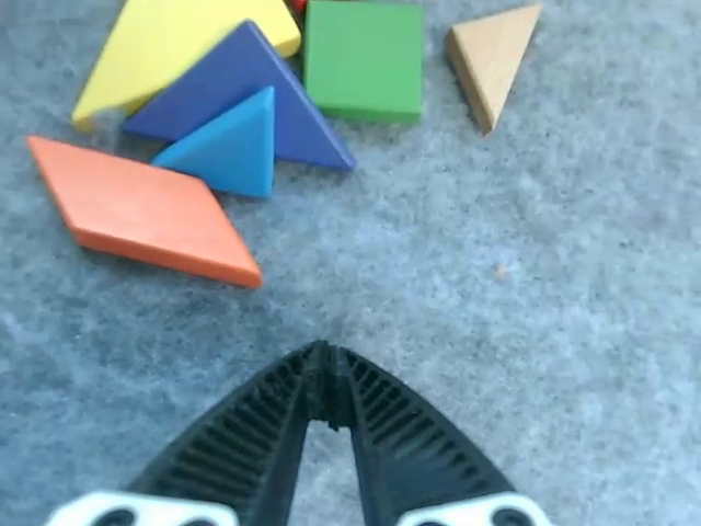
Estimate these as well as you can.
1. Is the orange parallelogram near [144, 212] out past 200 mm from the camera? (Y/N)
N
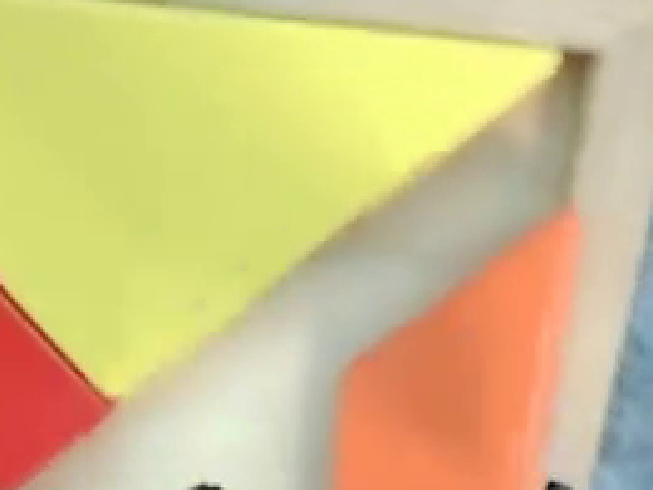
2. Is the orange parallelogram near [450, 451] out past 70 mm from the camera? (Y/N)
Y
